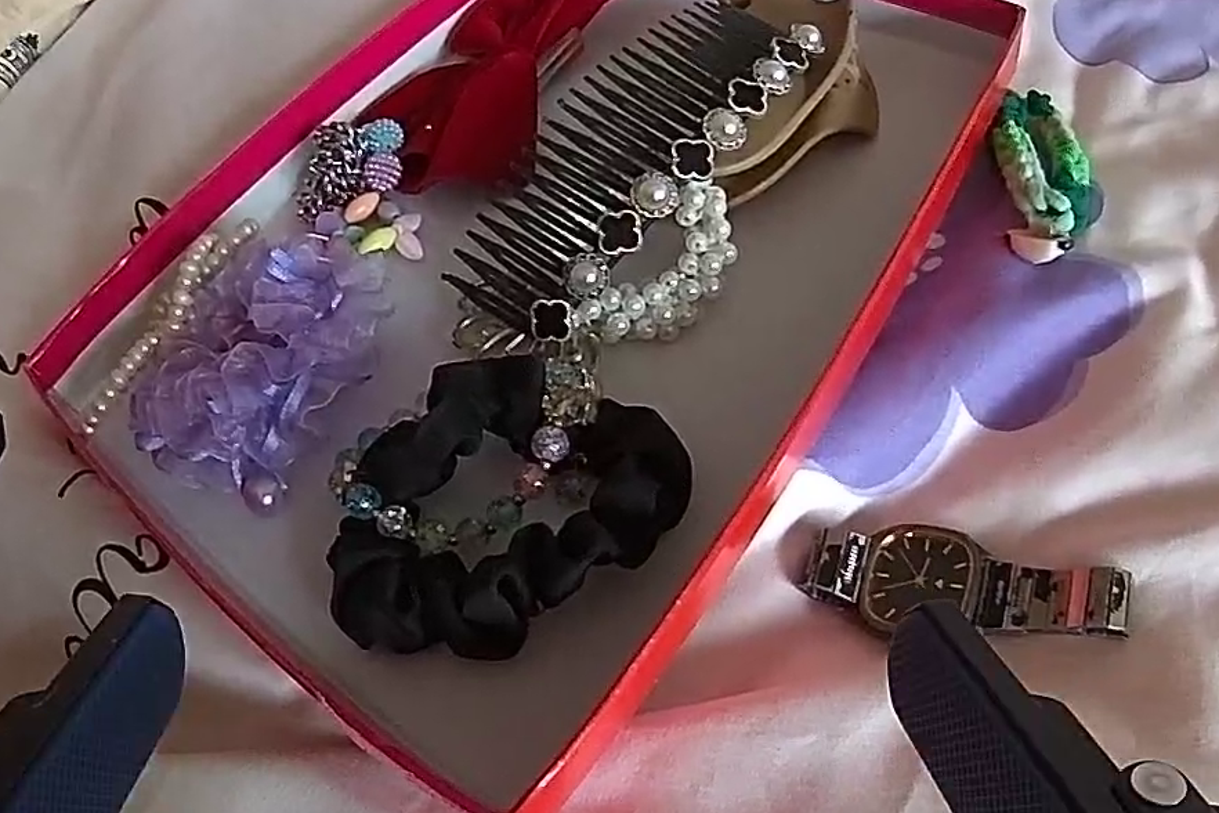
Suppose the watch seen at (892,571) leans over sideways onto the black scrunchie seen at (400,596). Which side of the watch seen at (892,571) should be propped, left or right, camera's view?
left

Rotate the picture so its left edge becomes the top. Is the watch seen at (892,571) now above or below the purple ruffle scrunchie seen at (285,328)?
below

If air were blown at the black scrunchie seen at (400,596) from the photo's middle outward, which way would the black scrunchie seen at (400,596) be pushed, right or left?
left

